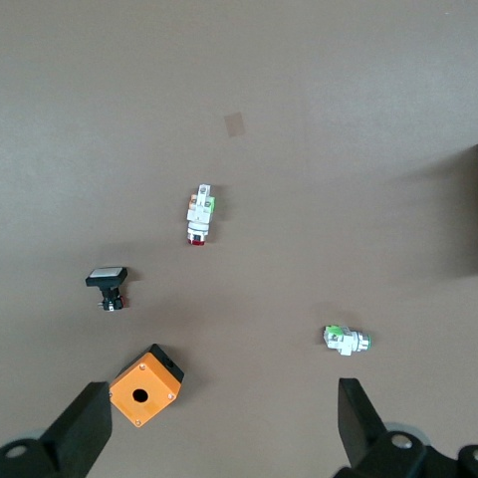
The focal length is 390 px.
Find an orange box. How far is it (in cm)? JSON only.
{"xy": [146, 385], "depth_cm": 52.7}
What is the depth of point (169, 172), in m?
0.537
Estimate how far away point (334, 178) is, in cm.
53.6
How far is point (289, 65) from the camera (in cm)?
50.9
